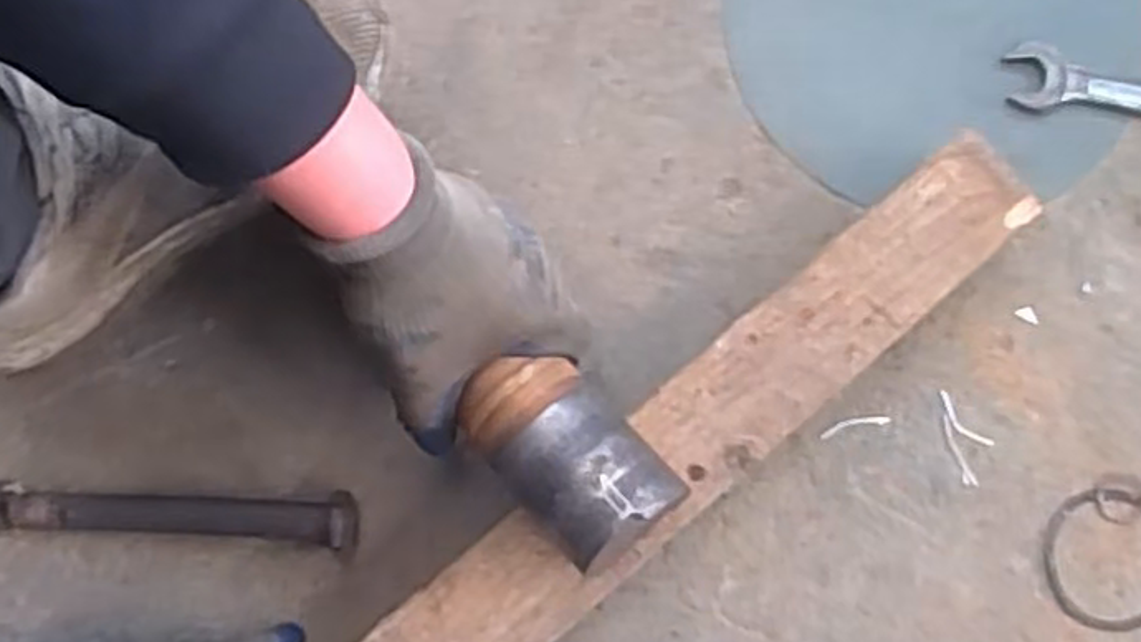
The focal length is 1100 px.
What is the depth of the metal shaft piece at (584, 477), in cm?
52.5
